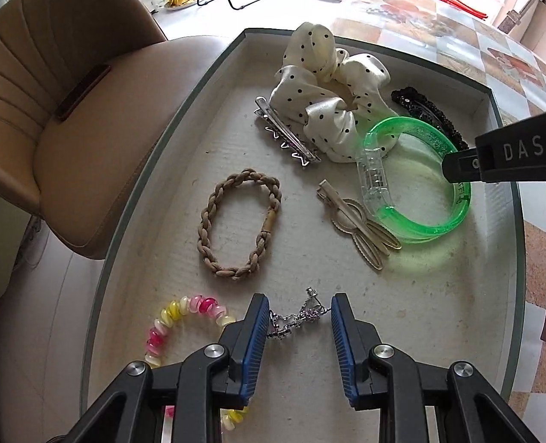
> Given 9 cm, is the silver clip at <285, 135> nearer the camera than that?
No
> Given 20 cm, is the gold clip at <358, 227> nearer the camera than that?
Yes
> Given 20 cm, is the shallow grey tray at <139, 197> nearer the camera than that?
Yes
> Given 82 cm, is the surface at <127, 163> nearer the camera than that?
Yes
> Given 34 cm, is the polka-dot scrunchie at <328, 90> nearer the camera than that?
Yes
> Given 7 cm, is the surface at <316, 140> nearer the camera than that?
No
